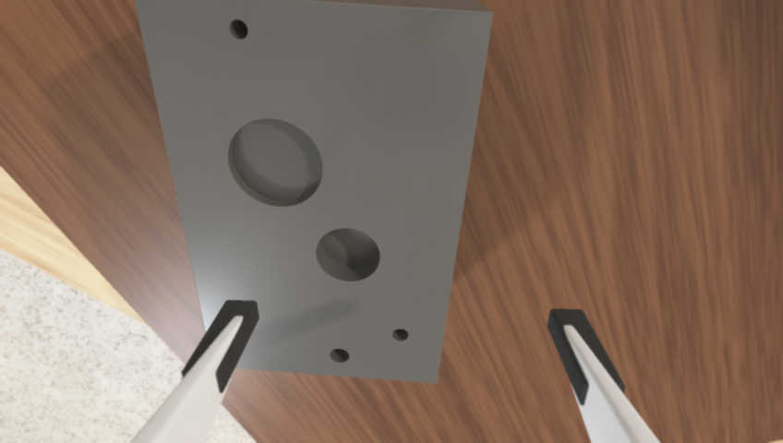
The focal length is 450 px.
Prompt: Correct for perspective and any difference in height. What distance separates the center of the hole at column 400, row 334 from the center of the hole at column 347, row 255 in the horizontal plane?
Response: 4.7 cm

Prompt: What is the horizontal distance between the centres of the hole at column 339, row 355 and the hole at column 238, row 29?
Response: 14.2 cm

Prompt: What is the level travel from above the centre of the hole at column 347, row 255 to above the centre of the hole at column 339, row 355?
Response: 5.7 cm

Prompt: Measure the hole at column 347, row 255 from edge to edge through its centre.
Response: 2.6 cm

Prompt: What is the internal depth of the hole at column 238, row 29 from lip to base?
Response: 0.9 cm

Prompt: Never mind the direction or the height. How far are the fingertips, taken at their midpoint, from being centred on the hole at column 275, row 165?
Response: 5.3 cm

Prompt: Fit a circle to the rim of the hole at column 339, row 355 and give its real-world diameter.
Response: 0.9 cm

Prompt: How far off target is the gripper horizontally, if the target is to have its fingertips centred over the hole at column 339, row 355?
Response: 7.7 cm

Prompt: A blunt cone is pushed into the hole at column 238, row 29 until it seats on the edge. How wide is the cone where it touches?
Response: 0.6 cm

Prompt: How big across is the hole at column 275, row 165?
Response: 3.4 cm

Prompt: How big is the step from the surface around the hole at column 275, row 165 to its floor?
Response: 0.4 cm

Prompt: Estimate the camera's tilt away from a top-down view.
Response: 30 deg

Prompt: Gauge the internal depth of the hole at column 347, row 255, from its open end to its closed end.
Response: 1.0 cm

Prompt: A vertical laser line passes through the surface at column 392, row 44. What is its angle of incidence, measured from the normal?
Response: 0 deg

